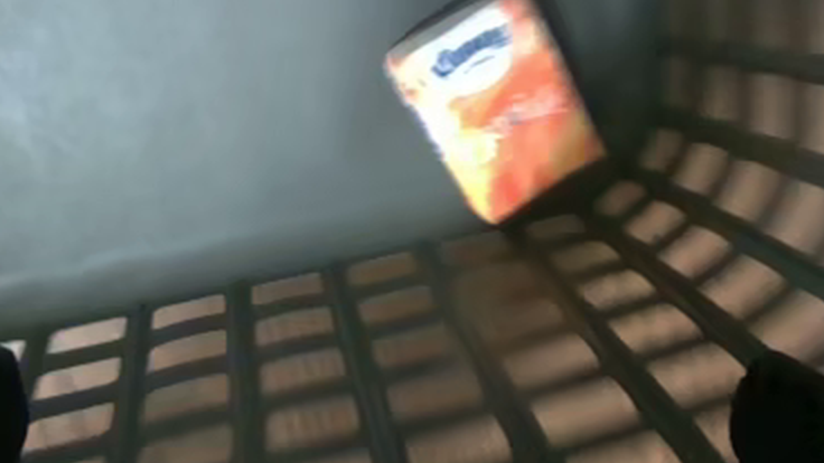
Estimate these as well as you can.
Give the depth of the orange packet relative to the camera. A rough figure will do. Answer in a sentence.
The orange packet sits about 26 cm away.
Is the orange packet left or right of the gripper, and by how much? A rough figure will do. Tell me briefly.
4 cm right or so.
